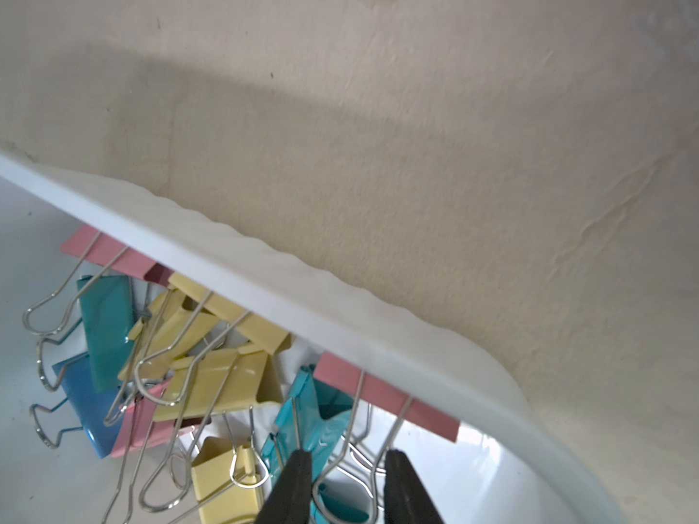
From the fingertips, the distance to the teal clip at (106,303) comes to 0.135 metres.
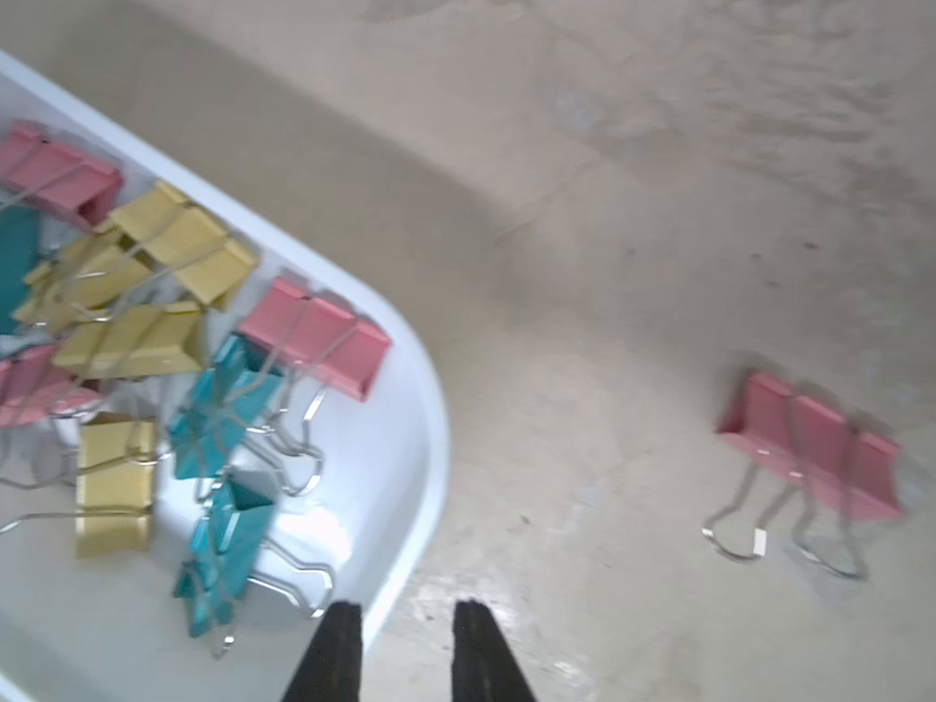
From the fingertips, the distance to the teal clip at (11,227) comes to 0.228 metres.
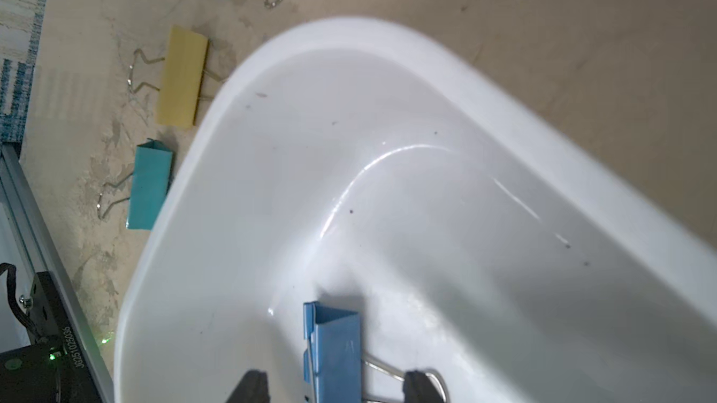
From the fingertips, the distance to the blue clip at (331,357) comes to 0.039 metres.
